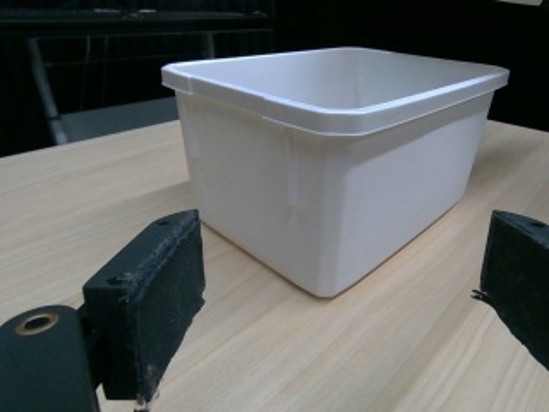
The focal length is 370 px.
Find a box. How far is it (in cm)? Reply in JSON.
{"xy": [331, 133], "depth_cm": 18.5}
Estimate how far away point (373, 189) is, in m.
0.230
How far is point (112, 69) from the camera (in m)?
1.644
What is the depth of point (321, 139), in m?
0.193
